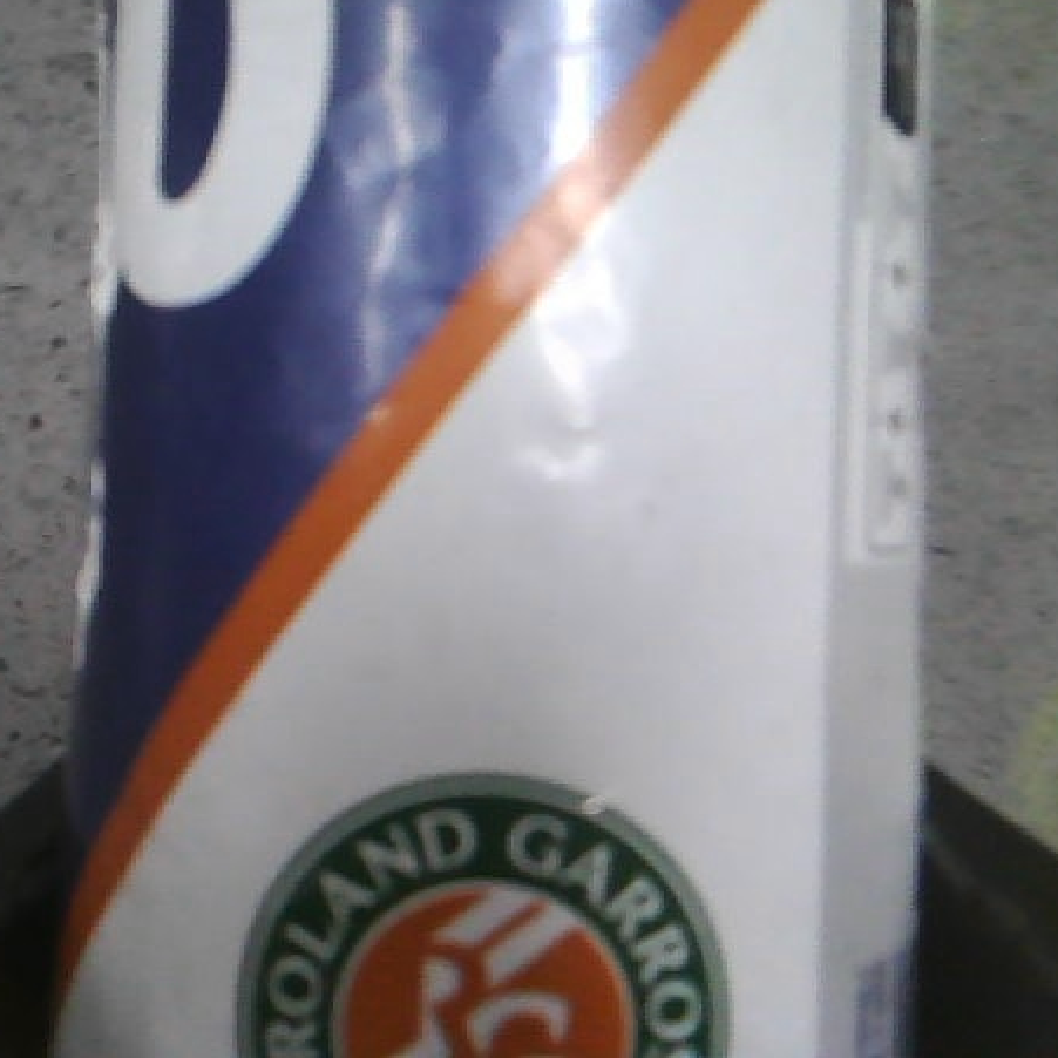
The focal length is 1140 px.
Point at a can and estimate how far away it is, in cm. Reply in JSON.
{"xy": [498, 700], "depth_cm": 6.2}
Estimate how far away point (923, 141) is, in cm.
7.5
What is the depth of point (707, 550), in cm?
6.3
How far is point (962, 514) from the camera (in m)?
0.280
